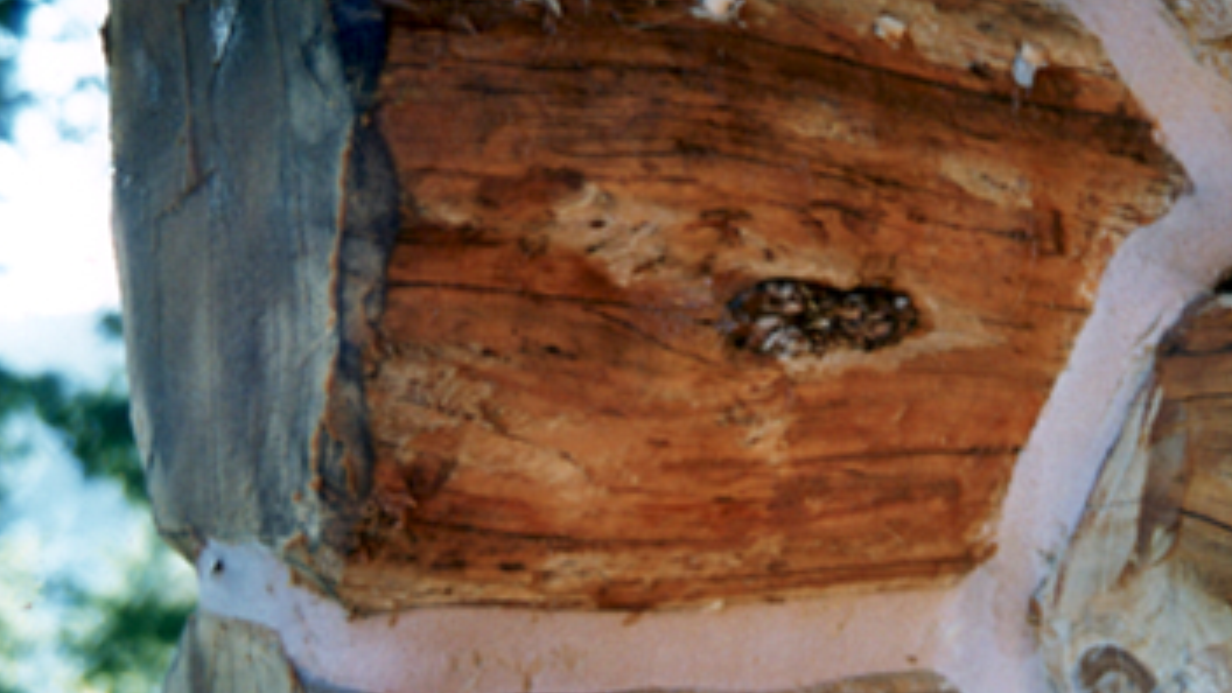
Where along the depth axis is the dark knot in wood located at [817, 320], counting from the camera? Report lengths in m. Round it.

Looks like 0.79 m.

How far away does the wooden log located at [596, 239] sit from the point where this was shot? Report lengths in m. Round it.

0.74 m or so.

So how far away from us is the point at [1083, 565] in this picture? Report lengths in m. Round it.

The camera is 0.86 m from the point at [1083, 565].

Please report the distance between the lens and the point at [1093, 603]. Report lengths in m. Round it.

The camera is 0.85 m from the point at [1093, 603].

